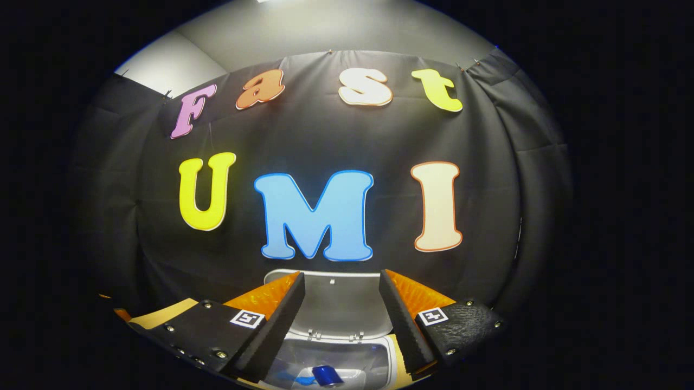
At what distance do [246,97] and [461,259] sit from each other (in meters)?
1.021

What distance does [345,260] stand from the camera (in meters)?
0.456

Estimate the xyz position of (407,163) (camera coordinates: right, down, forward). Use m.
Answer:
(0.187, -0.118, 0.468)

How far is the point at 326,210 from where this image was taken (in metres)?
0.463

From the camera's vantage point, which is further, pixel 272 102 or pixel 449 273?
pixel 272 102

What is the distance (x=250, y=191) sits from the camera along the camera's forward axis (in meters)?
0.471

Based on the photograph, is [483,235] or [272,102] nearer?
[483,235]

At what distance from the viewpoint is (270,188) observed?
471mm

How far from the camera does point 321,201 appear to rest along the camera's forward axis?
464 millimetres

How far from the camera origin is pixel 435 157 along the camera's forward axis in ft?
1.532

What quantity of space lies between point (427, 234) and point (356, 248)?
0.210m

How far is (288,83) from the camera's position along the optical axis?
50.1 centimetres

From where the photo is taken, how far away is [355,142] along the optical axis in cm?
47.8

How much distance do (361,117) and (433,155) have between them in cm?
26.1

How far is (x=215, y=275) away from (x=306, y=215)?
45.5cm

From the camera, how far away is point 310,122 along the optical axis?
48.6 centimetres

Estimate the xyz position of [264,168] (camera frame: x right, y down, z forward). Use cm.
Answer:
(-23.6, -10.6, 47.6)

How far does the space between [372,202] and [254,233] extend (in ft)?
1.189

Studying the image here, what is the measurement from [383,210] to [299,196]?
234 mm

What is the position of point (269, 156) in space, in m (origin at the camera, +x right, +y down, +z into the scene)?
(-0.223, -0.146, 0.479)
